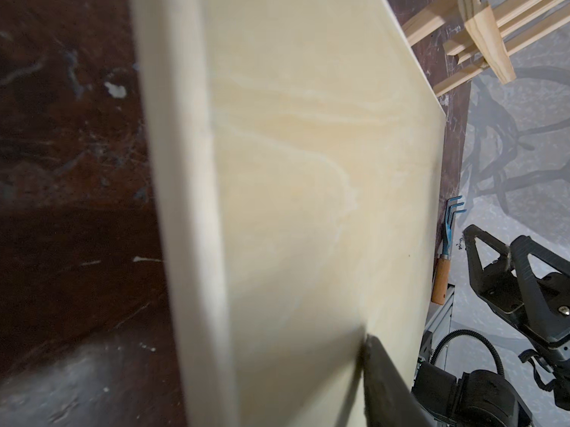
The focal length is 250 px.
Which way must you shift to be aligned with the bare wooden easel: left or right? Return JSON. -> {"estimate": "right"}
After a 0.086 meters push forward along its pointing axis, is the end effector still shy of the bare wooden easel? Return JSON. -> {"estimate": true}
